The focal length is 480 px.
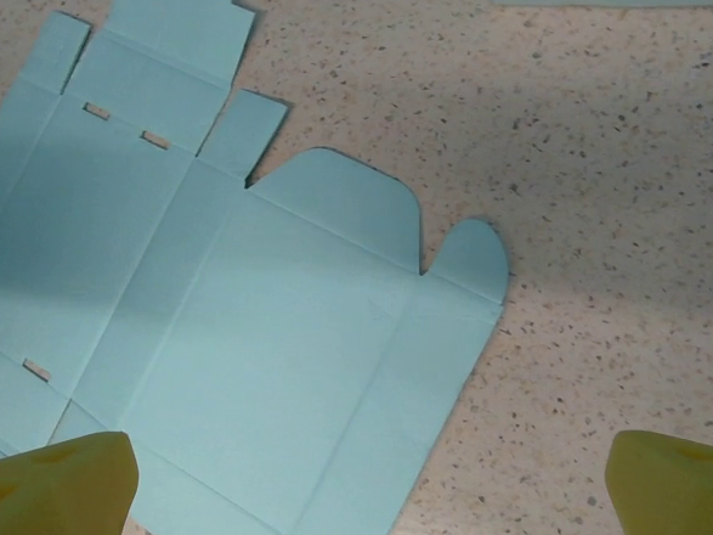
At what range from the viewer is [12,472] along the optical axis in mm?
74

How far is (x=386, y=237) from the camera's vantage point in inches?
9.26

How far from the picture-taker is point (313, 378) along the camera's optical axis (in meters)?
0.23

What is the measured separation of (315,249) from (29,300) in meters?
0.17

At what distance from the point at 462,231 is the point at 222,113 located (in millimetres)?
146

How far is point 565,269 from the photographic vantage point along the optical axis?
21.7 cm

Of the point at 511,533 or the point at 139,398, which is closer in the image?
the point at 511,533

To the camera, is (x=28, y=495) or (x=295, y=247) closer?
(x=28, y=495)

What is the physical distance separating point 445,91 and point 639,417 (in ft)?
0.58

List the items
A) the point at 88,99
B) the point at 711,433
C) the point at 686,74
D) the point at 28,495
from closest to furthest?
the point at 28,495, the point at 711,433, the point at 686,74, the point at 88,99

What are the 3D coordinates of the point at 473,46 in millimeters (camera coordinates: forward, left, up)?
(241, -59, 111)

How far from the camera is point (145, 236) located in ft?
0.86

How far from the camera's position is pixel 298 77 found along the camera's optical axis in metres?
0.26

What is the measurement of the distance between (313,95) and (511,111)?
102mm

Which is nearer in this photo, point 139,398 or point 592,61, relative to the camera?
point 592,61

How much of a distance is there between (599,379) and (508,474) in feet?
0.19

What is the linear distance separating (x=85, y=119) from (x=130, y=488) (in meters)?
0.26

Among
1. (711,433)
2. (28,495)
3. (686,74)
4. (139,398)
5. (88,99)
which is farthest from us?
(88,99)

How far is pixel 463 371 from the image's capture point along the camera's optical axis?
8.64 inches

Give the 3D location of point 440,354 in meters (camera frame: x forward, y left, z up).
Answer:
(0.223, -0.039, -0.041)

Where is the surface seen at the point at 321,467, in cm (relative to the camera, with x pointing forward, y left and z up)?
(22.6, 1.7, -9.6)

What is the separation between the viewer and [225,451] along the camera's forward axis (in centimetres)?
23.6

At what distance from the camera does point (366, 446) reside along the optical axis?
22.3 cm
